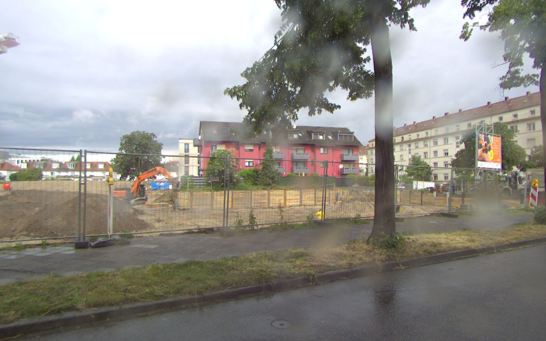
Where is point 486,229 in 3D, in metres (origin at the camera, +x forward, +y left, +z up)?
(10.33, -6.18, -1.64)

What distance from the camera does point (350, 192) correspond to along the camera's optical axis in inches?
2411

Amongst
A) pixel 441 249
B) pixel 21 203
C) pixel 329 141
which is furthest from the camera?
pixel 329 141

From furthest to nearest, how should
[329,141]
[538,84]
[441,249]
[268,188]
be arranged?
[329,141] → [268,188] → [538,84] → [441,249]

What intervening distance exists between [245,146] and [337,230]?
58.2 meters

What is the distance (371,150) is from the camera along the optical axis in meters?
7.72

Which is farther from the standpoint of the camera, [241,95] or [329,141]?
[329,141]

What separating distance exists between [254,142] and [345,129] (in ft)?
69.4

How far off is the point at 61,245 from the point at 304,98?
1974cm

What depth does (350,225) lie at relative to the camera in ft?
34.6

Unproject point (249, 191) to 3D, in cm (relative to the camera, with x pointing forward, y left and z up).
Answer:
(4911, 344, -281)

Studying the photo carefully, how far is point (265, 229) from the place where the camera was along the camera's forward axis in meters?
9.49

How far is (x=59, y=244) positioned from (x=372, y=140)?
68.4ft

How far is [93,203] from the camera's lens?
27.1 metres

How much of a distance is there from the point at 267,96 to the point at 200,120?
64.7 meters

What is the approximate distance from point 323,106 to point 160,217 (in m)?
26.0

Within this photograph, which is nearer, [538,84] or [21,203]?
[538,84]

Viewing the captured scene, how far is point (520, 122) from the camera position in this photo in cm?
7231

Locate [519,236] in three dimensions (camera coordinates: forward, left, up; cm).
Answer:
(966, -664, -171)

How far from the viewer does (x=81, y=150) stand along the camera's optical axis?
705 centimetres

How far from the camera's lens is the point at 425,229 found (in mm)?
9900

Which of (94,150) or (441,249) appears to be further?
(441,249)

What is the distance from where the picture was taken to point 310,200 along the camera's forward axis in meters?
55.5
